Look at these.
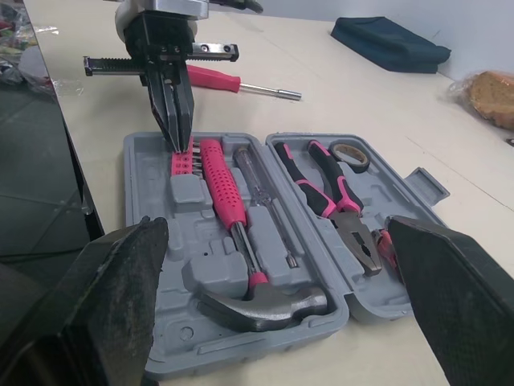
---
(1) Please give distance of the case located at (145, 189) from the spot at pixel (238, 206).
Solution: Approx. 7.4 cm
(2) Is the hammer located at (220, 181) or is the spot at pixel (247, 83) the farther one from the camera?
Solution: The spot at pixel (247, 83)
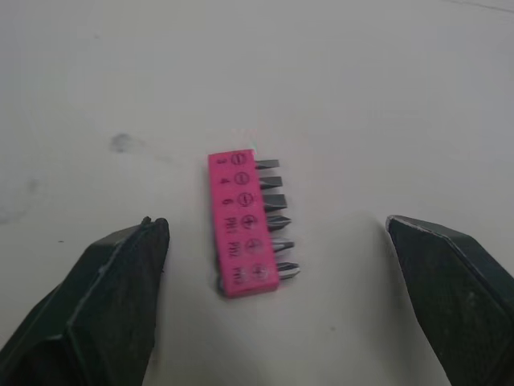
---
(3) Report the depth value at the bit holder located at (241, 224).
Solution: Approx. 10.2 cm
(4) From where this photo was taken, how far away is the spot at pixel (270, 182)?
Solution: Approx. 11.6 cm
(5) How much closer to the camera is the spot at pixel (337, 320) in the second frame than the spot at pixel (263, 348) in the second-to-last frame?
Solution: 6.6 cm
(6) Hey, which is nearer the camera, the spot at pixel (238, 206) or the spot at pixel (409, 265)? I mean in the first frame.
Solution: The spot at pixel (409, 265)
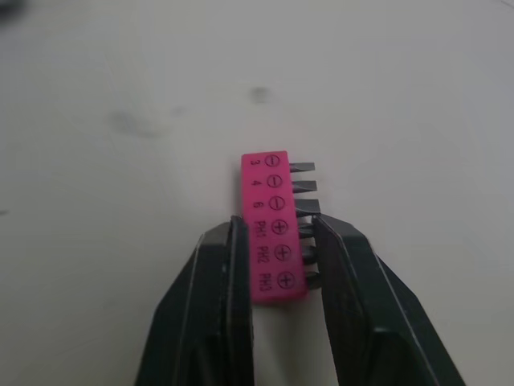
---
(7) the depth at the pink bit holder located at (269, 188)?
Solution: Approx. 10.2 cm
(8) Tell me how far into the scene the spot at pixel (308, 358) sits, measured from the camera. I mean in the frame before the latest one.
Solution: Approx. 9.5 cm
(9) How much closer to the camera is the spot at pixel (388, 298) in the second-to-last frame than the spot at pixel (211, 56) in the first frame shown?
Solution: 19.5 cm
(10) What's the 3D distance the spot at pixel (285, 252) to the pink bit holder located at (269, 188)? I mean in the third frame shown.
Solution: Approx. 2.1 cm
